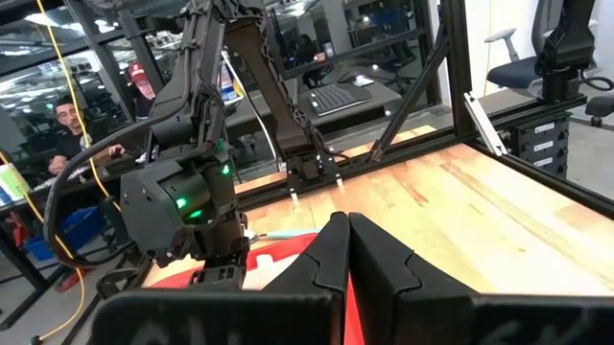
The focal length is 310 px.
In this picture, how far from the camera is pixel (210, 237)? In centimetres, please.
35.2 centimetres
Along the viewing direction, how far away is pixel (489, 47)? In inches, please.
97.4 inches
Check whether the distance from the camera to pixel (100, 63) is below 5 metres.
yep
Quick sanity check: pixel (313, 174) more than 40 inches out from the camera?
nope
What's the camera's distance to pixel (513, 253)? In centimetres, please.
39.0 centimetres
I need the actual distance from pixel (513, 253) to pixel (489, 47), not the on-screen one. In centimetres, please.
265.2 centimetres
